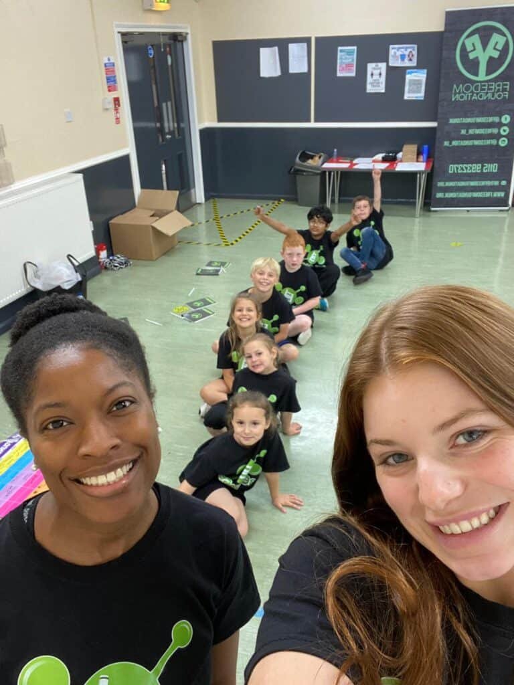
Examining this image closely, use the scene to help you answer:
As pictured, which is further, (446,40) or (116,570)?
(446,40)

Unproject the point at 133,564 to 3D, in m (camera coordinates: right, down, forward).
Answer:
(-0.22, 0.40, 1.02)

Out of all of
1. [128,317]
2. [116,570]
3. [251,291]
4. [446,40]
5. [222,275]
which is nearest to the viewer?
[116,570]

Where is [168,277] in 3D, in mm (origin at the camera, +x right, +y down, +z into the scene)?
(-846, -616, 5414)

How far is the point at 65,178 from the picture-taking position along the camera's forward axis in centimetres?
495

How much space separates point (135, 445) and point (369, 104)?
7295mm

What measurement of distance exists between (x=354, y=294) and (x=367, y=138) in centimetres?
345

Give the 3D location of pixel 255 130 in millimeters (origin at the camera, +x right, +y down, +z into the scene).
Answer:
(-23, -2948, 7875)

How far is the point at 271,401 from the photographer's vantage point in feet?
9.41

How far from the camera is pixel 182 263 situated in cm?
580

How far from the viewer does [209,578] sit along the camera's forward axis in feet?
3.56

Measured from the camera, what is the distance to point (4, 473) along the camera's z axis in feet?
8.17

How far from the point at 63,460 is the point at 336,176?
7227 millimetres

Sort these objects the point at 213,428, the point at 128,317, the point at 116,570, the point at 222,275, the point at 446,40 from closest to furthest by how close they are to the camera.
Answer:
the point at 116,570 → the point at 213,428 → the point at 128,317 → the point at 222,275 → the point at 446,40

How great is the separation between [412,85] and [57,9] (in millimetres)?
4321

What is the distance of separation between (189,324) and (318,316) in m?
1.04

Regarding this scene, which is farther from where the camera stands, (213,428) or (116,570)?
(213,428)

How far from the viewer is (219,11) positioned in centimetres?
738

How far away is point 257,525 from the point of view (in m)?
2.51

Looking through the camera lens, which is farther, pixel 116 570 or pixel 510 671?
pixel 116 570

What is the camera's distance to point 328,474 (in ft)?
9.25

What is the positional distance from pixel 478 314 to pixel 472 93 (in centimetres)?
701

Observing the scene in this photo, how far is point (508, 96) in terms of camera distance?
6.73 metres
